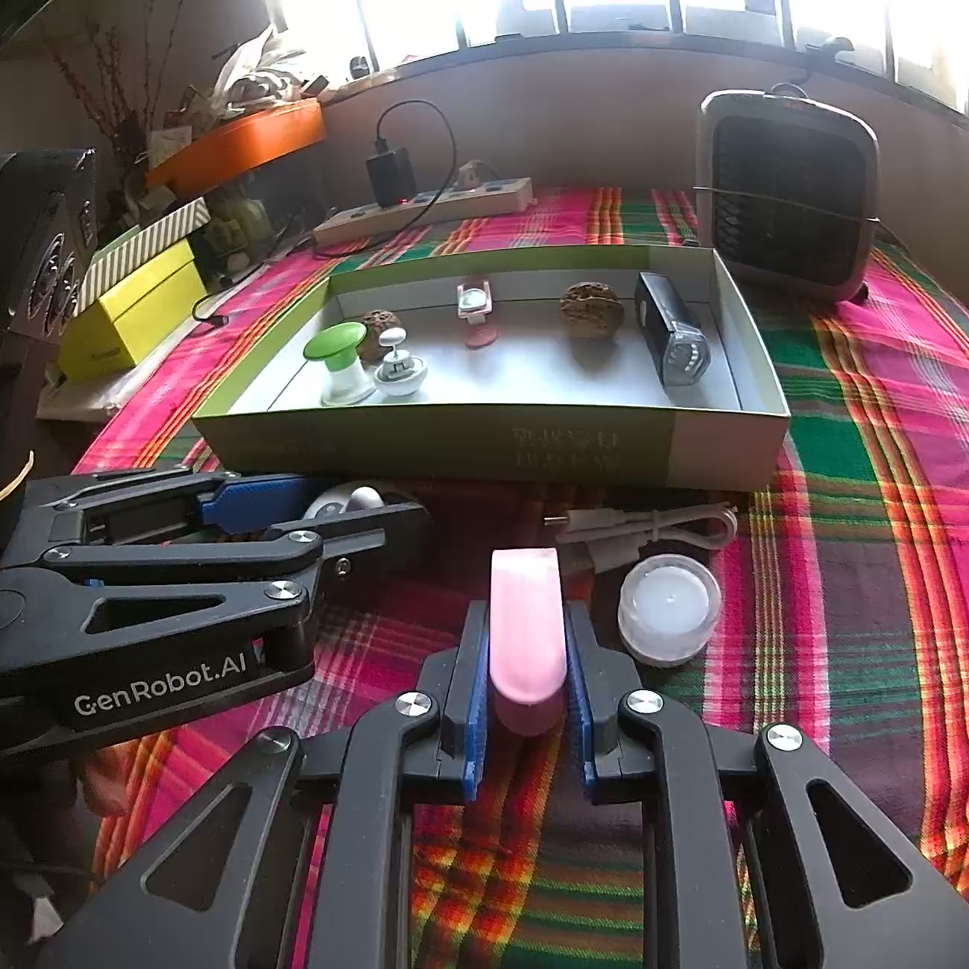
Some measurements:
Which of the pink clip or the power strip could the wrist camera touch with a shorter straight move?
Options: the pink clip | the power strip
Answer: the pink clip
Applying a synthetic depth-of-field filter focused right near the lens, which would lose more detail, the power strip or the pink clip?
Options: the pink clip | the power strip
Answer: the power strip
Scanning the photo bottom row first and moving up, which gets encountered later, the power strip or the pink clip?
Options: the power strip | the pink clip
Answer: the power strip
